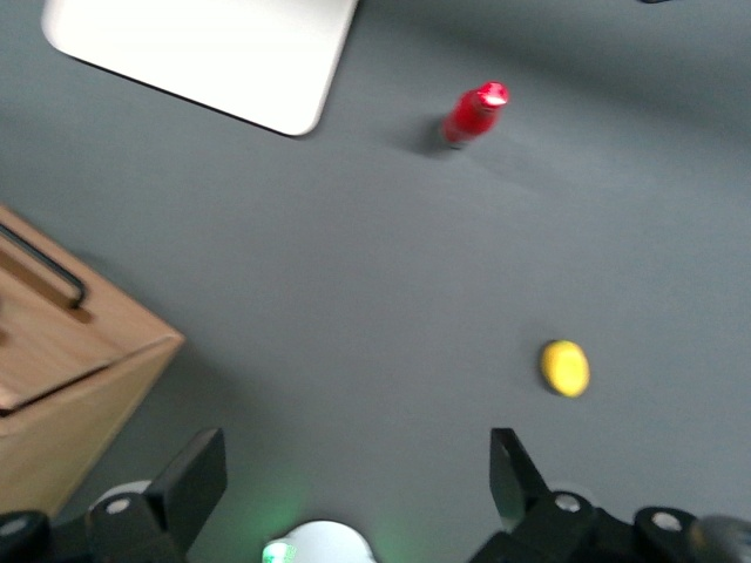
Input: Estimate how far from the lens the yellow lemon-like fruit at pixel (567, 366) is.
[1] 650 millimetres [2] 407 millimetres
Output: [1]
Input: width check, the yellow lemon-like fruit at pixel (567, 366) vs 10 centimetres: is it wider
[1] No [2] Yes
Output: [1]
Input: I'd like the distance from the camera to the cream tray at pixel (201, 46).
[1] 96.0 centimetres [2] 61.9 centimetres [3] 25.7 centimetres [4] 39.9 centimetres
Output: [2]
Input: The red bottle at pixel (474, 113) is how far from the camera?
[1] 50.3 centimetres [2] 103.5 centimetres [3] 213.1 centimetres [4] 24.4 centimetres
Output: [1]
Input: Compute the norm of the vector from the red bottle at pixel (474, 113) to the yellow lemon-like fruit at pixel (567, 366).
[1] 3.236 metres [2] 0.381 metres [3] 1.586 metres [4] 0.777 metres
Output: [2]
